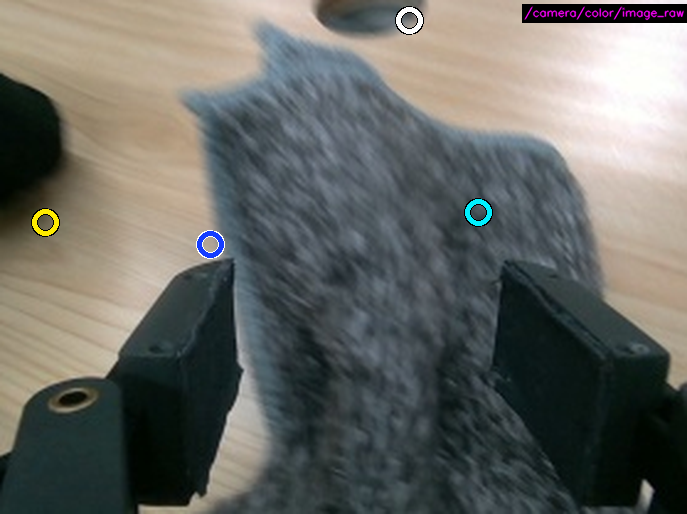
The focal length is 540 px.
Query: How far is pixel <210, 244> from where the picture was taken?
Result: Depth: 7 inches.
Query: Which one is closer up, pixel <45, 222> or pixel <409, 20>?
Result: That would be pixel <45, 222>.
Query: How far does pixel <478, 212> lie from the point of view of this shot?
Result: Estimated at 6 inches.
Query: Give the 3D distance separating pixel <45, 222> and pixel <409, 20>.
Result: 7 inches
